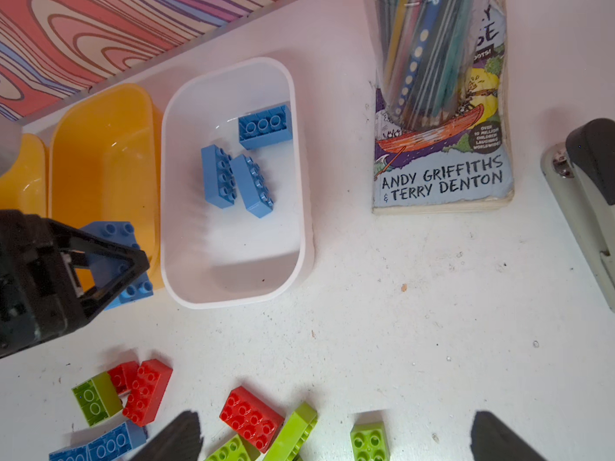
Comparing closeness to the camera, which of these claims is accurate: the grey stapler is nearer or the blue lego located at [265, 127] is nearer?
[A] the grey stapler is nearer [B] the blue lego is nearer
A
Between saying the grey stapler is on the photo's right and saying it is on the photo's left, which is accurate, the second or the first?
[A] the second [B] the first
B
If the image gets a direction arrow showing which way the blue lego located at [265, 127] must move to reach the gripper, does it point right or left?
[A] left [B] right
B
To shift a digital zoom from framing the grey stapler to framing the green lego located at [297, 428], which horizontal direction must the view pan in the image, left or right?
[A] left [B] right
A
First claim: the grey stapler is closer to the camera than the blue lego located at [265, 127]. Second claim: the blue lego located at [265, 127] is closer to the camera than the grey stapler. Which should be accepted, the first claim or the second claim?
[A] the first claim [B] the second claim
A
